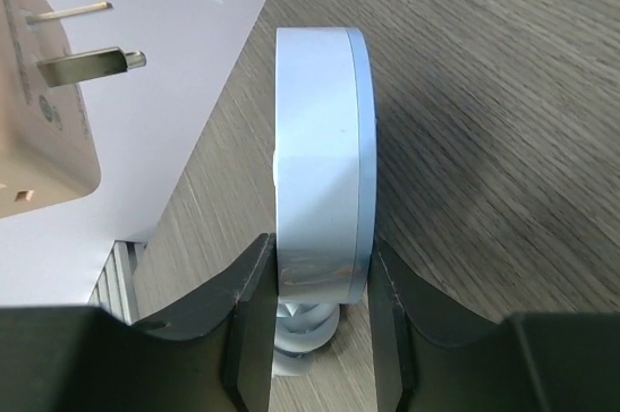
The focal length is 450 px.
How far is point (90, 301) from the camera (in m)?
0.502
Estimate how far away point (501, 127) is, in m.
0.154
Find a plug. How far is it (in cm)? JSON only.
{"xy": [33, 157], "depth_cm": 8.5}
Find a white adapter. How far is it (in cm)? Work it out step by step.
Pixel: (325, 152)
Endpoints: (277, 200), (375, 200)
Span in the image = 375 - 277 = 98 px
Real span: about 2.6 cm
Distance = focal length * real span / span in the image = 450 * 2.6 / 98 = 11.9 cm
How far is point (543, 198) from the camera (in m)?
0.140
